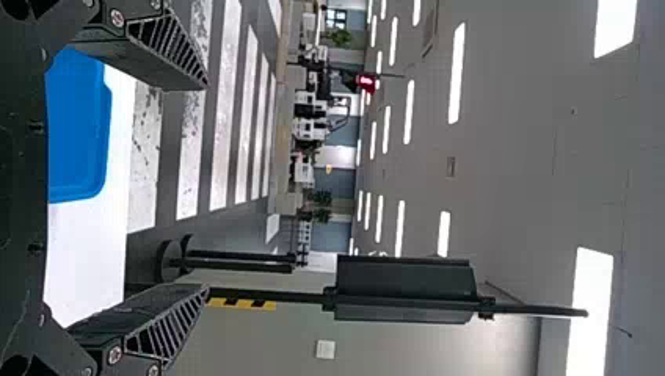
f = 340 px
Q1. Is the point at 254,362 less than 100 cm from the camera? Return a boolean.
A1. False

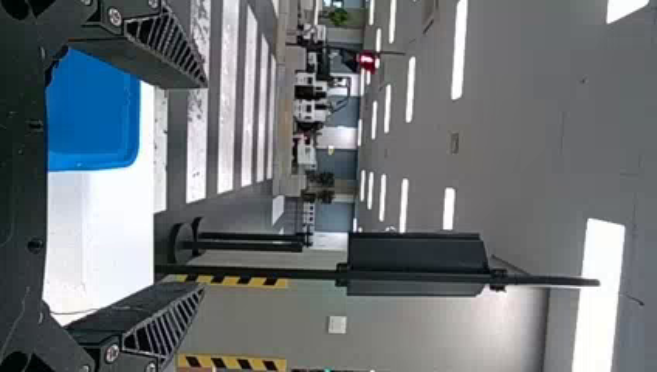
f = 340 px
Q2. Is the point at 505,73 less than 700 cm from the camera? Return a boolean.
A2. True

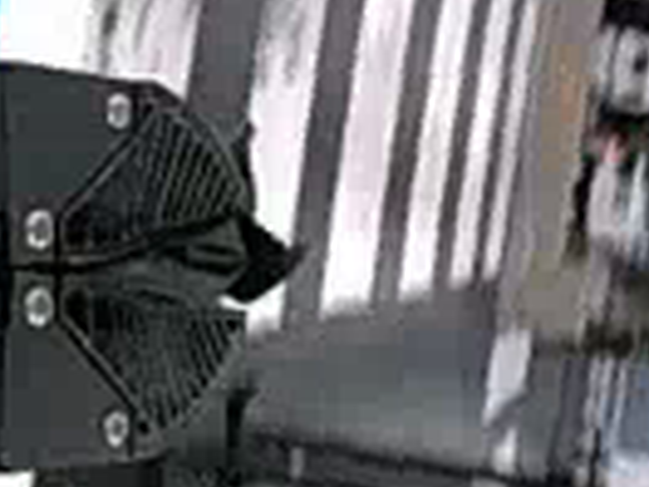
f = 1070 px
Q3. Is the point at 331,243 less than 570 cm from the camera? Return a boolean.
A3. True

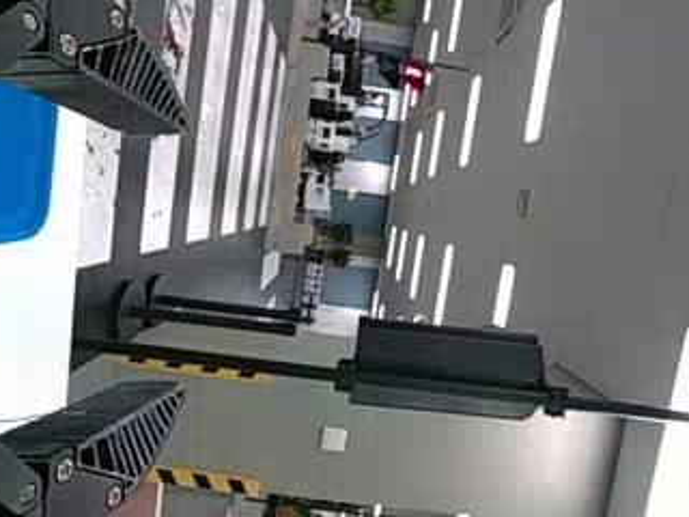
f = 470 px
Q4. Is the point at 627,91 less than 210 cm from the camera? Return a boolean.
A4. False

